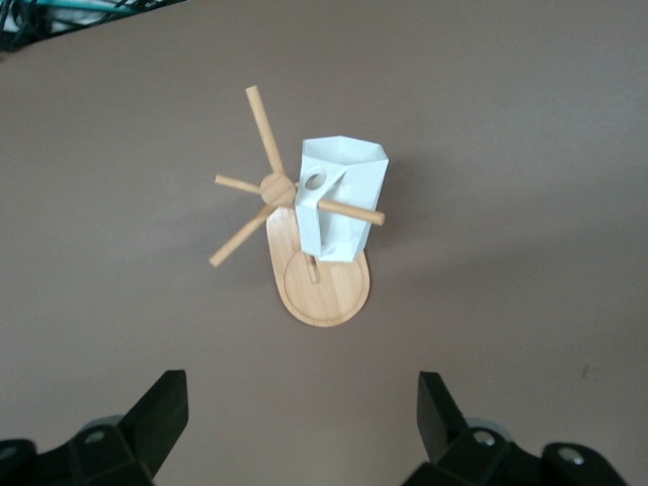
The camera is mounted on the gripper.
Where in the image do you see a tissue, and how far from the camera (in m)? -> This photo doesn't show any tissue.
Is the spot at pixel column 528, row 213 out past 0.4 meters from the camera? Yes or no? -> Yes.
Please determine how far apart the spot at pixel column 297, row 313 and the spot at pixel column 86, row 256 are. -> 0.34 meters.
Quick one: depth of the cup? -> 0.33 meters.
